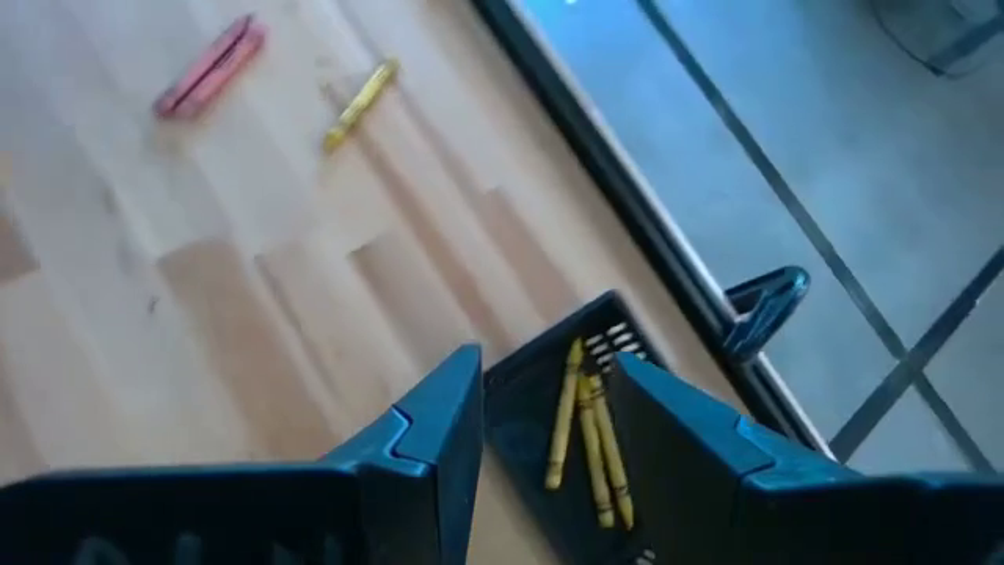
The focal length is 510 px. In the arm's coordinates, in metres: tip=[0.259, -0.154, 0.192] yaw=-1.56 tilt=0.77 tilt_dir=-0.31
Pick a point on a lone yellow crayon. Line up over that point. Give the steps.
Lone yellow crayon: at (360, 104)
Where the gripper would land: (425, 434)
Offset right in the picture ≈ -0.058 m
Offset up in the picture ≈ 0.211 m
Picture right, in the arm's axes = (cos(yaw), sin(yaw)) = (cos(-1.56), sin(-1.56)) = (0.011, -1.000)
Picture up, in the arm's axes = (-sin(yaw), cos(yaw)) = (1.000, 0.011)
Move = offset right · picture right + offset up · picture up = -0.058 · (0.011, -1.000) + 0.211 · (1.000, 0.011) = (0.210, 0.060) m
New position = tip + move = (0.259, -0.154) + (0.210, 0.060) = (0.469, -0.094) m
Distance to move = √(0.210² + 0.060²) = 0.218 m
Lined up before the move (within 0.02 m)? 0.218 ≥ 0.02, so no
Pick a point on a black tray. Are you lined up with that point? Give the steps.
Black tray: at (526, 411)
Where the gripper would land: (425, 434)
Offset right in the picture ≈ 0.061 m
Offset up in the picture ≈ 0.015 m
Picture right, in the arm's axes = (cos(yaw), sin(yaw)) = (cos(-1.56), sin(-1.56)) = (0.011, -1.000)
Picture up, in the arm's axes = (-sin(yaw), cos(yaw)) = (1.000, 0.011)
Move = offset right · picture right + offset up · picture up = 0.061 · (0.011, -1.000) + 0.015 · (1.000, 0.011) = (0.016, -0.061) m
New position = tip + move = (0.259, -0.154) + (0.016, -0.061) = (0.275, -0.215) m
Distance to move = √(0.016² + (-0.061)²) = 0.063 m
Lined up (within 0.02 m)? 0.063 ≥ 0.02, so no
